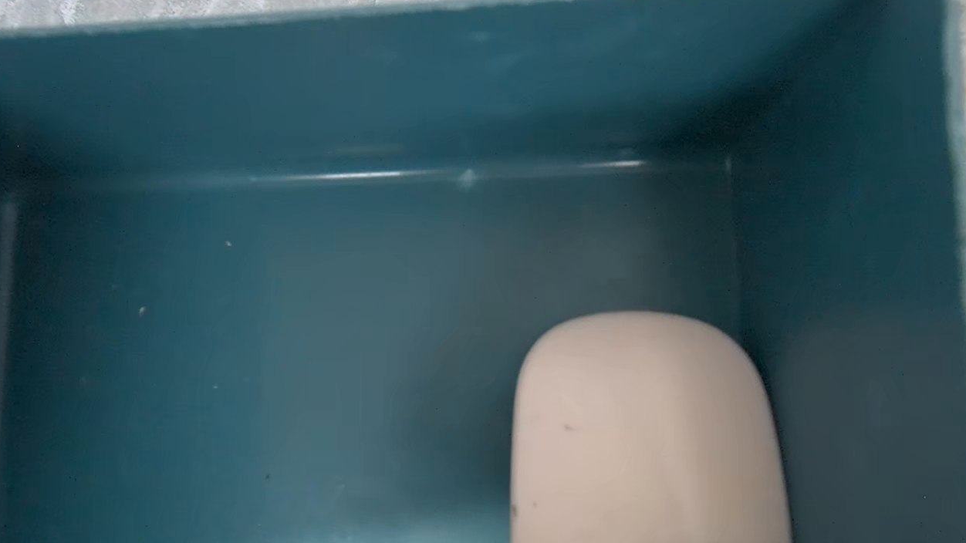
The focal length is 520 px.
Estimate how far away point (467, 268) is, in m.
0.137
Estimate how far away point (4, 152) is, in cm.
12.1
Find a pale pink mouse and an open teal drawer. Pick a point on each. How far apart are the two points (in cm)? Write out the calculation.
Pale pink mouse: pixel (644, 474), depth ≈ 11.0 cm
Open teal drawer: pixel (354, 73), depth ≈ 9.7 cm
Gap in the image plane ≈ 9.4 cm
Depth gap = 11.0 − 9.7 = 1.3 cm
Distance = √(gap in the image plane² + depth gap²) = √(9.4² + 1.3²) = 9.5 cm
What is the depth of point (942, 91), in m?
0.067
